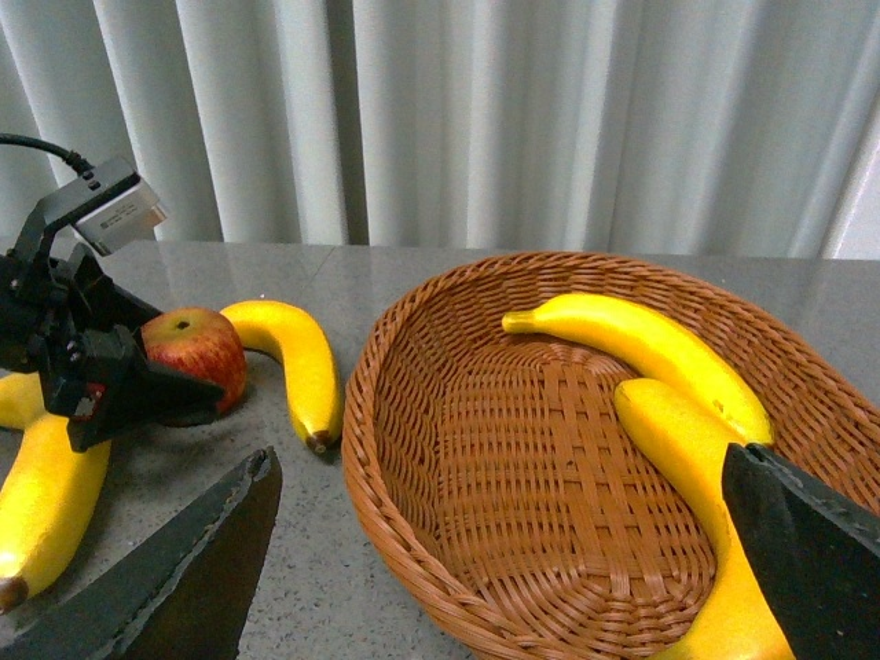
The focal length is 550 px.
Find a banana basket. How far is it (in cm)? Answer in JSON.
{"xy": [505, 495], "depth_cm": 28.4}
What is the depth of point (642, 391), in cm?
31.3
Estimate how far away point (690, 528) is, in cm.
26.3
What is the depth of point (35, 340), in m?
0.25
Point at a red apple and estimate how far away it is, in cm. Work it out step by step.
Location: (194, 340)
Edges: (160, 315), (244, 384)
Size in the image = sqrt((244 - 160)^2 + (384 - 315)^2) = 109 px
Actual size ≈ 6.8 cm
Distance = focal length * actual size / size in the image = 550 * 6.8 / 109 = 34.3 cm
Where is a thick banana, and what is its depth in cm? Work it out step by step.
Location: (624, 329)
Edges: (543, 304), (759, 401)
Size in the image = sqrt((759 - 543)^2 + (401 - 304)^2) = 237 px
Actual size ≈ 15.5 cm
Distance = focal length * actual size / size in the image = 550 * 15.5 / 237 = 36.0 cm
